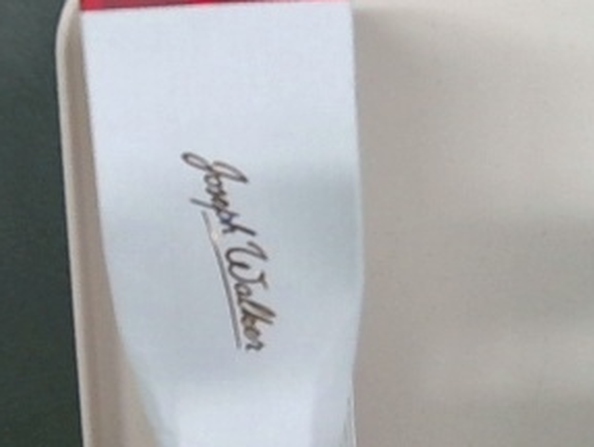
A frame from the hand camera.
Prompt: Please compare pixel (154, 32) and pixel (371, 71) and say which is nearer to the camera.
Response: pixel (154, 32)

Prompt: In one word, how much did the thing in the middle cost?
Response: Unknown

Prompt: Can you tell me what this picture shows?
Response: A smooth, pale object with a red edge at the top and the name "Joseph Walker" in underlined script lies on a cream tray-like surface, with a dark green area to the left.

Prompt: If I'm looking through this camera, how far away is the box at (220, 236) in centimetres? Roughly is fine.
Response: 11

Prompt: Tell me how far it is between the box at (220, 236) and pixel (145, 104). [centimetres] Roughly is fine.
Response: 2

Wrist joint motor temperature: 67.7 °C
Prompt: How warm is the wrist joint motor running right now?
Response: The wrist joint motor is at 67.7 °C.

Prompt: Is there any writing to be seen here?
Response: Yes, there is.

